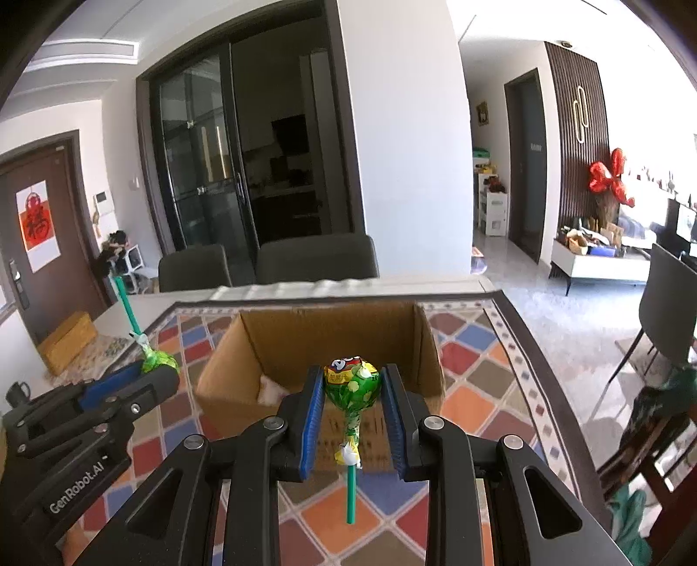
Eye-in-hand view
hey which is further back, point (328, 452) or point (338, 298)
Point (338, 298).
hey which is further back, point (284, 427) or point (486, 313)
Point (486, 313).
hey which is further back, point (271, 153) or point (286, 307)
Point (271, 153).
